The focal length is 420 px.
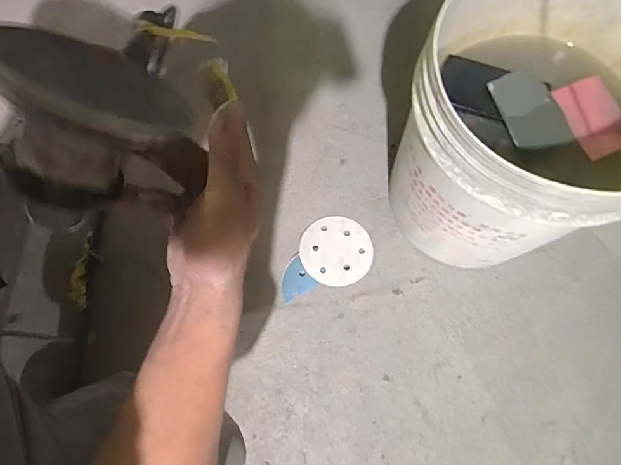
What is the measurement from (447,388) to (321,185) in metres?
0.38

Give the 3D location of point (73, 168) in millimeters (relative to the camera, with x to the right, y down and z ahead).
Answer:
(-139, -38, 243)

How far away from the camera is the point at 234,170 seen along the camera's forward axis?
0.841ft

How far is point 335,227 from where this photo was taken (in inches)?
27.93

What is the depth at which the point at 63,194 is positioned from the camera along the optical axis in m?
0.25

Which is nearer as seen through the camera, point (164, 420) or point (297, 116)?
point (164, 420)

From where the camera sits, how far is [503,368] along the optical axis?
2.120 ft

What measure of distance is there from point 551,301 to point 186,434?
0.62m

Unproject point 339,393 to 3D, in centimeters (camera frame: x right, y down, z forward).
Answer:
(4.3, 24.5, 64.0)

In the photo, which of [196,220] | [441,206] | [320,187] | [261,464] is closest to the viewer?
[196,220]

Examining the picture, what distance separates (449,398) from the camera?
2.076ft

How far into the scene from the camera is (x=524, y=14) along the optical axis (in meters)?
0.53

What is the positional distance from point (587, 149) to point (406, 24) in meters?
0.45

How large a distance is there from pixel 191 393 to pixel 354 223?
0.48m

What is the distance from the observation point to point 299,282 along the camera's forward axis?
0.68 metres

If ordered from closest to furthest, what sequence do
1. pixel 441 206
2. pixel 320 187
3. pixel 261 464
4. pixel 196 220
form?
pixel 196 220 → pixel 441 206 → pixel 261 464 → pixel 320 187

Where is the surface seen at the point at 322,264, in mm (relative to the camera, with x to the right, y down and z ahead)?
(19, 52, 686)

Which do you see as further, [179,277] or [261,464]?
[261,464]

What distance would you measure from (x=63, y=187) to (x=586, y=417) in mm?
736

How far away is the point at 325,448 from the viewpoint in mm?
620

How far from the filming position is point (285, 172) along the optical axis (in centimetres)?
73.9

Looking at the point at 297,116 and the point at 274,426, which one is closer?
the point at 274,426

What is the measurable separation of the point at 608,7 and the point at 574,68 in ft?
0.25
